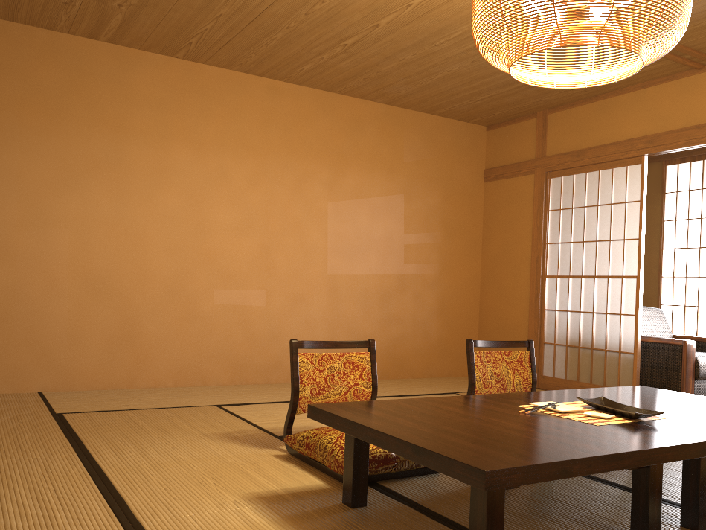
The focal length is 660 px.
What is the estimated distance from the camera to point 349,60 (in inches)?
194

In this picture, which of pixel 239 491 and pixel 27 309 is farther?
pixel 27 309

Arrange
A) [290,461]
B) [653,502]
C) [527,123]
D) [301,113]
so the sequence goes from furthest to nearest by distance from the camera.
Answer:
1. [527,123]
2. [301,113]
3. [290,461]
4. [653,502]

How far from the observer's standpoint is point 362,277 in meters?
5.88

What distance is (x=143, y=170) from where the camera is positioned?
4.93 meters

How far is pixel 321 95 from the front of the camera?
18.7ft

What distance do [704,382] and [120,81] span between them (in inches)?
197

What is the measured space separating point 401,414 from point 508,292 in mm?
4082

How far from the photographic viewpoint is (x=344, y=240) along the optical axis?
228 inches

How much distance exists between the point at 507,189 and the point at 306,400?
151 inches

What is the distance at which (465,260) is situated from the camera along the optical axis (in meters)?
6.48

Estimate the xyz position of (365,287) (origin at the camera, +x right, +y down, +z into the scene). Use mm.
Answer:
(113, 204, 5893)

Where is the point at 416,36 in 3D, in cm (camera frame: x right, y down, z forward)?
(42, -152, 442)

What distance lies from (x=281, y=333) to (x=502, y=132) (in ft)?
9.61

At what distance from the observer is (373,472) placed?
2689mm

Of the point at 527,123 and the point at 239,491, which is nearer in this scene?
the point at 239,491

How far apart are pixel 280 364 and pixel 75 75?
2.66 meters

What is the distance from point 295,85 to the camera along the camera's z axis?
5.57 metres

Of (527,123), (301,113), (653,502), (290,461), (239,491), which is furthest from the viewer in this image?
(527,123)

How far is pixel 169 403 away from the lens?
4.35 m

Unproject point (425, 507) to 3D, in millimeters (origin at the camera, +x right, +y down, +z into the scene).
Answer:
(269, 902, 2433)

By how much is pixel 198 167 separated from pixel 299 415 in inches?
85.2

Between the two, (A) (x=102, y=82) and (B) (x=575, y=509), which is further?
(A) (x=102, y=82)
